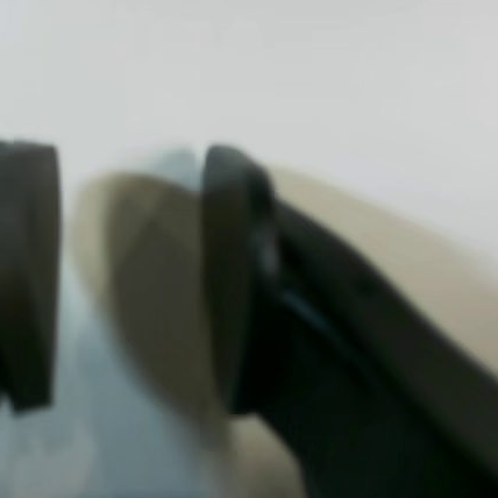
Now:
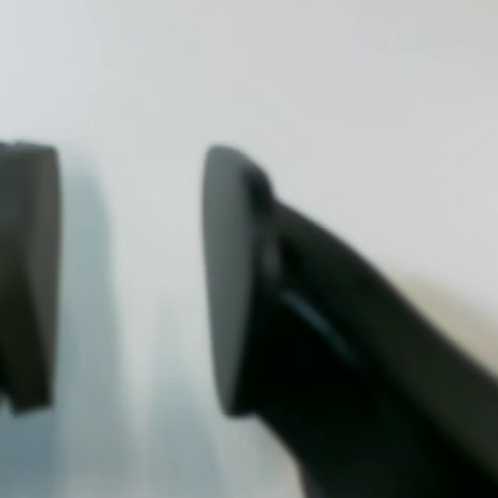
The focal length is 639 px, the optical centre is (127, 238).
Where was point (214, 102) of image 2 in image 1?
out of view
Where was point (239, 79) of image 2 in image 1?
out of view
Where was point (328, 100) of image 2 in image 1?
out of view
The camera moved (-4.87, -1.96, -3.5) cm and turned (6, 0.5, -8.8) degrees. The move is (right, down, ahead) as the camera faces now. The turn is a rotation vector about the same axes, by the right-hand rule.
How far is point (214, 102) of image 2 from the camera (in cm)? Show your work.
Match in image 1: out of view, so can't triangulate
Estimated depth ~ 15.5 cm
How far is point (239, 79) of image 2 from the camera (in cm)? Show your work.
Match in image 1: out of view, so can't triangulate
Estimated depth ~ 15.3 cm
